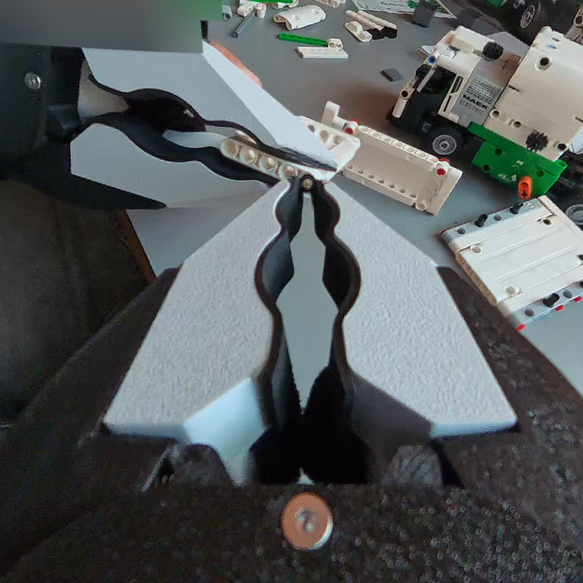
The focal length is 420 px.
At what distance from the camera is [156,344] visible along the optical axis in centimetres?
8.1

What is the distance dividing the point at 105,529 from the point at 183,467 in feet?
0.038

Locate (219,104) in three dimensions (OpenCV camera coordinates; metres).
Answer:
(-0.025, -0.066, 0.140)

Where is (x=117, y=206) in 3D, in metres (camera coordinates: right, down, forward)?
(-0.070, -0.036, 0.171)

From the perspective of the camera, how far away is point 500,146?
0.929 feet

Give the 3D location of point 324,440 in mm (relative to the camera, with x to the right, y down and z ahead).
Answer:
(14, 60, 183)

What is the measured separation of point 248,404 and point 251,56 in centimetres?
36.4

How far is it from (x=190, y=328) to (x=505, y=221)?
0.847 ft

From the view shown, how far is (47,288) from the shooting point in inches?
13.42

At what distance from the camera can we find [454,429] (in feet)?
0.216

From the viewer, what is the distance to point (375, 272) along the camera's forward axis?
0.094 m

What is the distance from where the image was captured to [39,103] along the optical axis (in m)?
0.153

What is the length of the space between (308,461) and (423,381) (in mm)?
122

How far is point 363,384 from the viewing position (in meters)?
0.072

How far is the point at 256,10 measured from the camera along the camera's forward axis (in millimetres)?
394

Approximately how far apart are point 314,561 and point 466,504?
1.9 cm

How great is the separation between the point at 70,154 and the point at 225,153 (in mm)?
63

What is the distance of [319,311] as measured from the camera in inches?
8.98
